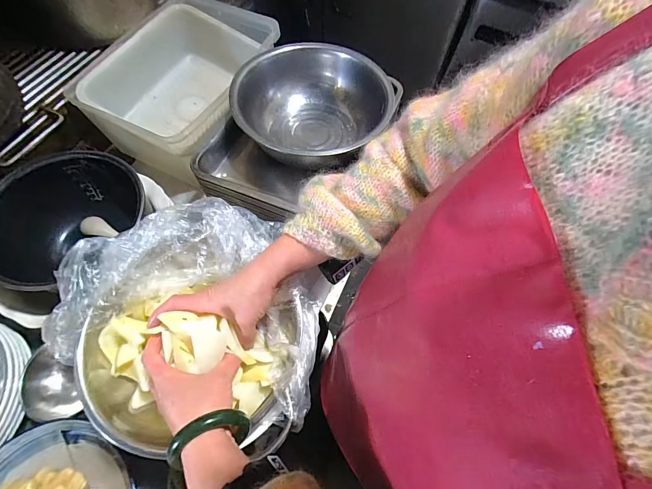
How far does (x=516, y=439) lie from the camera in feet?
0.490

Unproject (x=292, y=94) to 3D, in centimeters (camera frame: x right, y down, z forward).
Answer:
(-6.8, -31.1, 67.2)

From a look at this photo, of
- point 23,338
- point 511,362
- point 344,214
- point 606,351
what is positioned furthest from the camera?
point 23,338

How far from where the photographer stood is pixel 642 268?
5.25 inches

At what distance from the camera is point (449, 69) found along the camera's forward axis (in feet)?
4.610

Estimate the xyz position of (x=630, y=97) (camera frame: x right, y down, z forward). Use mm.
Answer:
(148, -72, 154)

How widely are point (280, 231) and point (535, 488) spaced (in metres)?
0.381

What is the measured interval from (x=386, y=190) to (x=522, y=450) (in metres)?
0.262

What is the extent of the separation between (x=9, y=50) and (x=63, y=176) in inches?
12.86

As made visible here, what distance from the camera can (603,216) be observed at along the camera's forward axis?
0.503ft

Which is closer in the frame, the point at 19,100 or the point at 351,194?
the point at 351,194

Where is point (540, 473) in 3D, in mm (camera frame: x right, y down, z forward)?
(90, 95, 138)

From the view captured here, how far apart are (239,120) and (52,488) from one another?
1.867 feet

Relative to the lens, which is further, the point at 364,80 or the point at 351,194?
the point at 364,80

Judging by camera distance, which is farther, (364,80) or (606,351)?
(364,80)

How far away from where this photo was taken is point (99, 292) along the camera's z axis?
1.315 ft

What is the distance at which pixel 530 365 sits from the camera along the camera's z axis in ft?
0.509

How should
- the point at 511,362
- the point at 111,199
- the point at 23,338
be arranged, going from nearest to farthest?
the point at 511,362 < the point at 23,338 < the point at 111,199

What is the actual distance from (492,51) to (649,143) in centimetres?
148.7

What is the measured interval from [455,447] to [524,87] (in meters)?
0.237

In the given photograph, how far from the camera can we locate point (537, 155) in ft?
0.594

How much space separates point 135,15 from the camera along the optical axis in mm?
672

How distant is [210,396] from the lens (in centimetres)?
33.7
